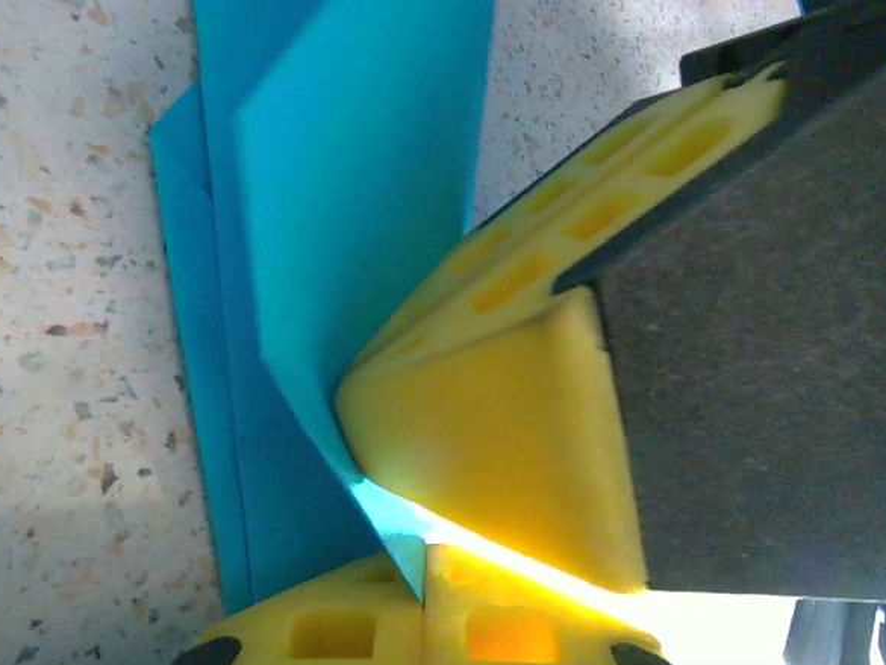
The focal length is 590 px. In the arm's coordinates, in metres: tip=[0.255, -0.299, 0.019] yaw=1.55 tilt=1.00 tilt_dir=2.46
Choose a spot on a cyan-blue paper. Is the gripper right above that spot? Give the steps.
Cyan-blue paper: at (315, 158)
Where the gripper would land: (422, 579)
Error right in the image ≈ -0.023 m
Error up in the image ≈ 0.066 m
Image right, in the arm's axes = (cos(yaw), sin(yaw)) = (cos(1.55), sin(1.55)) = (0.021, 1.000)
Image up, in the arm's axes = (-sin(yaw), cos(yaw)) = (-1.000, 0.021)
Move = error right × image right + error up × image up = -0.023 × (0.021, 1.000) + 0.066 × (-1.000, 0.021) = (-0.066, -0.022) m
Target = tip + move = (0.255, -0.299) + (-0.066, -0.022) = (0.189, -0.321) m
Length of the move = √((-0.066)² + (-0.022)²) = 0.070 m
Lined up (within 0.02 m)? 0.070 ≥ 0.02, so no
